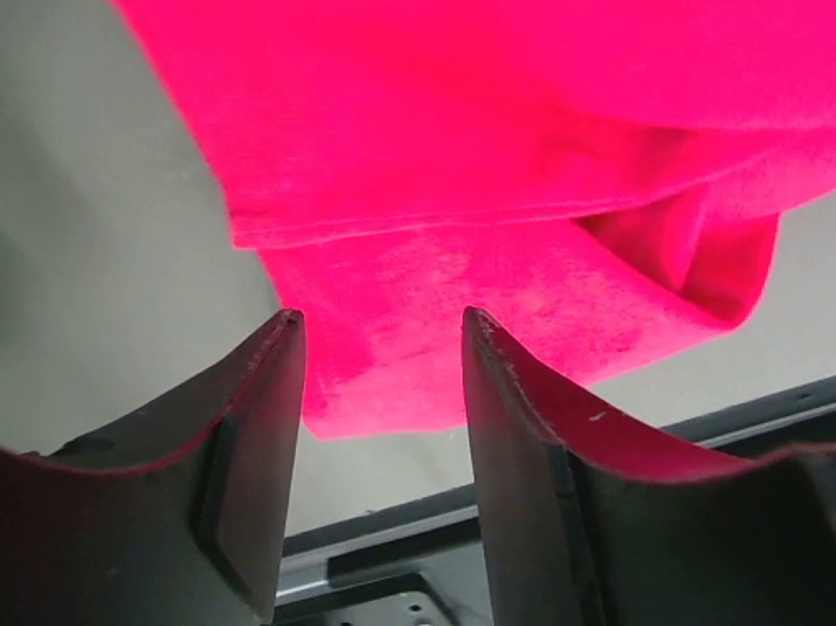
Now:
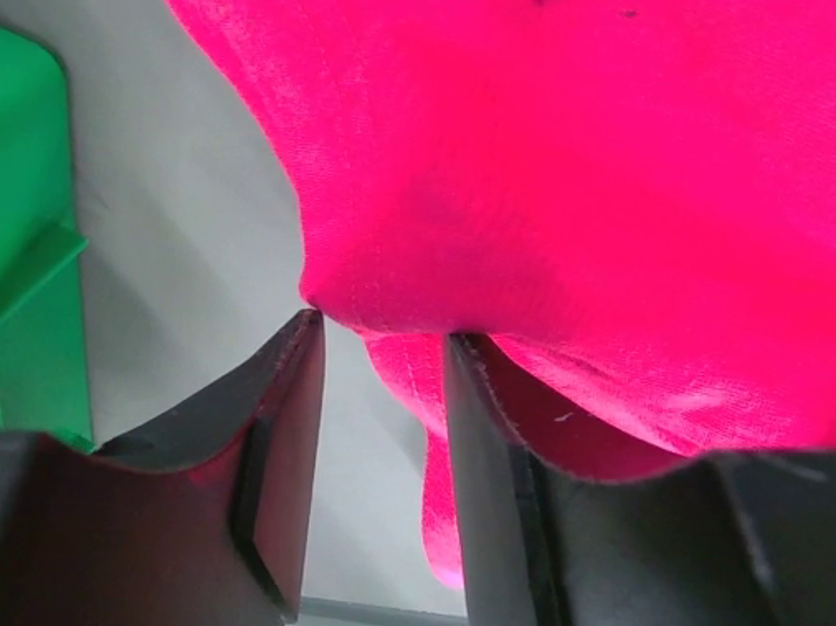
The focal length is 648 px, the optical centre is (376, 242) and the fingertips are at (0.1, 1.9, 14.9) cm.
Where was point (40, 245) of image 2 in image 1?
out of view
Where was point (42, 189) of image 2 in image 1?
out of view
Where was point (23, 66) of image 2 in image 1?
out of view
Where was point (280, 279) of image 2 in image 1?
[153, 202]
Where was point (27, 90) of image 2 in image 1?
out of view
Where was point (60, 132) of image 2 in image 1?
out of view
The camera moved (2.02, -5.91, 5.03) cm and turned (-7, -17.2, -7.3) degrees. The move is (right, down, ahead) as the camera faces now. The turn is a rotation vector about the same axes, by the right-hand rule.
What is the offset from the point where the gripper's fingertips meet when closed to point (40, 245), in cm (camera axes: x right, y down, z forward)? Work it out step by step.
In image 1: out of view, so can't triangulate
Depth by eye ≈ 16.4 cm
Right of the camera = (x - centre x) * depth / focal length = (40 - 376) * 16.4 / 648 = -8.5 cm
Down from the camera = (y - centre y) * depth / focal length = (245 - 242) * 16.4 / 648 = 0.1 cm
Offset = (right, down, depth) - fingertips = (-8.5, 0.1, 16.4) - (0.1, 1.9, 14.9) = (-8.6, -1.8, 1.5) cm
Between the fingers? no
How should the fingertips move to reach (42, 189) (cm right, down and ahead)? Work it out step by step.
In image 1: out of view, so can't triangulate
Depth by eye ≈ 15.8 cm
Right of the camera ≈ -8.3 cm
Down from the camera ≈ -1.3 cm
Offset = (right, down, depth) - fingertips = (-8.3, -1.3, 15.8) - (0.1, 1.9, 14.9) = (-8.4, -3.2, 0.9) cm
Between the fingers? no
